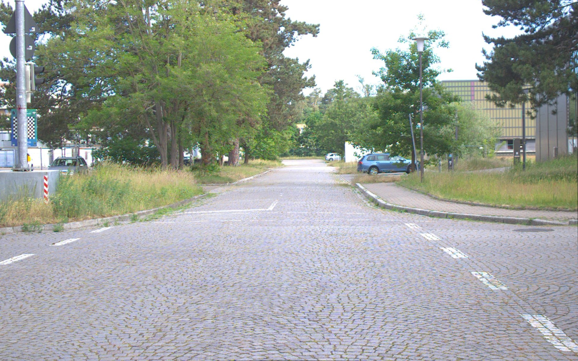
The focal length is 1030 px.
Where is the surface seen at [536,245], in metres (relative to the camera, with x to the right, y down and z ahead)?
(3.72, 1.02, 15.37)

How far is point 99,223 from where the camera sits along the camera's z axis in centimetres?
2176

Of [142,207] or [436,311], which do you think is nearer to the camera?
[436,311]

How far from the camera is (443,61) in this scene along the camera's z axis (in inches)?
1880

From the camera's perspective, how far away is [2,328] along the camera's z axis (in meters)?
8.65

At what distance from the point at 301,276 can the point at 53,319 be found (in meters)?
3.49

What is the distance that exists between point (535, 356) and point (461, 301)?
8.06 ft

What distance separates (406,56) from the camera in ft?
162

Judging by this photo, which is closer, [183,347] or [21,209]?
[183,347]

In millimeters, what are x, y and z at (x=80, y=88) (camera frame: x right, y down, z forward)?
(-12096, -5119, 60464)

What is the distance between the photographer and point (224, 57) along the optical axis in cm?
5245

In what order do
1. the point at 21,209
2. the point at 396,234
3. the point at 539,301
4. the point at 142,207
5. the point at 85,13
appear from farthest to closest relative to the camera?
the point at 85,13, the point at 142,207, the point at 21,209, the point at 396,234, the point at 539,301

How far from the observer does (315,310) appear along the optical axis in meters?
9.31

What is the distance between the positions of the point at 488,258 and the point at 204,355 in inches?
275

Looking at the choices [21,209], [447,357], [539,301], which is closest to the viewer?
[447,357]

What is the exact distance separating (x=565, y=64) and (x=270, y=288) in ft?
91.6

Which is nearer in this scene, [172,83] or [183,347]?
[183,347]

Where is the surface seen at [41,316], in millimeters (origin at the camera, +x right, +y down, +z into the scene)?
(-2252, 1267, 9439)

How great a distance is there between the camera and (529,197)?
86.2 ft

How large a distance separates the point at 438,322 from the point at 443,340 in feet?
2.64

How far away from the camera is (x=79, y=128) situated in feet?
205

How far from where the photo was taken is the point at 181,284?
11.3 meters

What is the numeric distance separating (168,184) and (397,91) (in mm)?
18040
